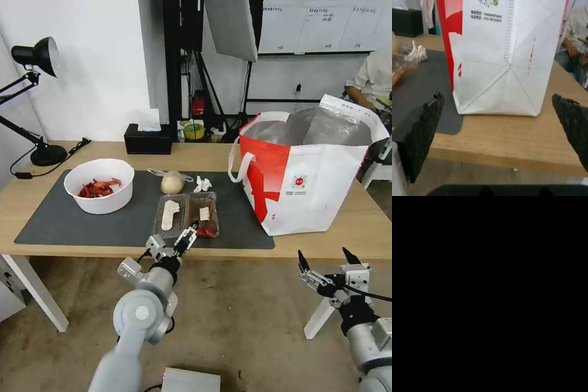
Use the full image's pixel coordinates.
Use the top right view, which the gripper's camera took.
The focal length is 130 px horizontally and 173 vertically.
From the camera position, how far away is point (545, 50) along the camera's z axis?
0.901ft

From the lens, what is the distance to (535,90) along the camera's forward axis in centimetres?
30.1

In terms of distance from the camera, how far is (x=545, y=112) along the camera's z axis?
1.138ft

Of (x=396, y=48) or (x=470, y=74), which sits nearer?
(x=470, y=74)

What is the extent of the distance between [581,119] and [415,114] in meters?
0.113

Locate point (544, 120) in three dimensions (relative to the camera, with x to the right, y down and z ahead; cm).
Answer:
(13.4, 4.0, 32.4)

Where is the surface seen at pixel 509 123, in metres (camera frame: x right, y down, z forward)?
(0.045, 0.043, 0.301)

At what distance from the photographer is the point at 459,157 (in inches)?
9.54

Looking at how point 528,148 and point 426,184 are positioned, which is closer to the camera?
point 528,148

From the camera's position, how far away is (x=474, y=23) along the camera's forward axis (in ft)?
0.810

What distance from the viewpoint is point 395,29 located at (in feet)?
2.260

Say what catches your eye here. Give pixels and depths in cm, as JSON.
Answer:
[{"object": "bag", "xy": [498, 54], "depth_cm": 26.4}]

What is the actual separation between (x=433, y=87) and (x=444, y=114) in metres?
0.102

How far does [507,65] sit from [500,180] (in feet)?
3.388

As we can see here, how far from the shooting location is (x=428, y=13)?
315 millimetres

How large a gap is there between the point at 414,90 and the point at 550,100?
1.244ft

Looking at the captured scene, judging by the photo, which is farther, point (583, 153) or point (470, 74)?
point (470, 74)

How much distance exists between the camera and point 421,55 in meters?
0.473
